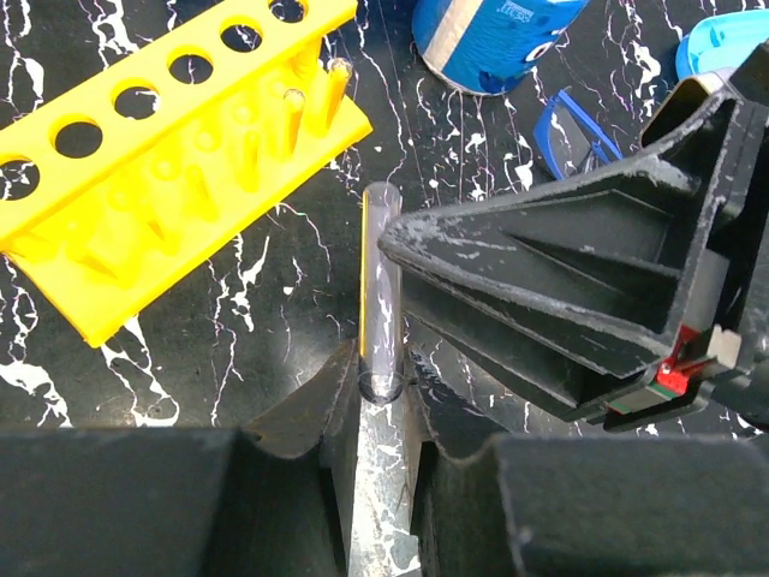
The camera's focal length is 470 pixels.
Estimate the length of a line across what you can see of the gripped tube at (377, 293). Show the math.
True span ~ 1.2 cm
Endpoints: (361, 293), (400, 293)
Span in pixels = 400 - 361 = 39 px
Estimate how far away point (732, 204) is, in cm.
12.9
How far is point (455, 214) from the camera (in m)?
0.143
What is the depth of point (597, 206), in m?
0.147
